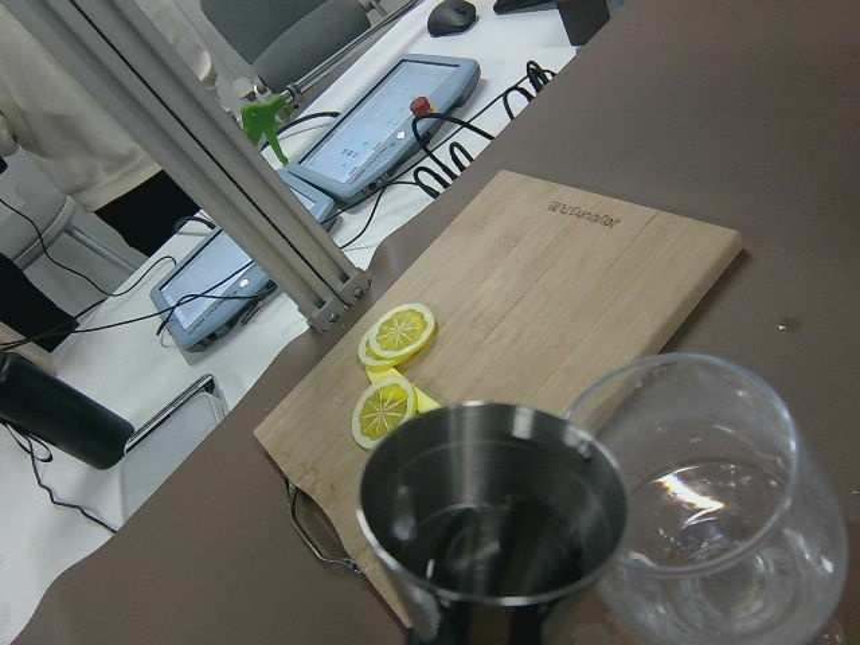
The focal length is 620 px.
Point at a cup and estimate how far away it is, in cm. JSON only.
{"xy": [493, 509], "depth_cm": 18.8}
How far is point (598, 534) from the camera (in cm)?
16.4
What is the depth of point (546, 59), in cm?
90.1
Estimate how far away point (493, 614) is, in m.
0.14
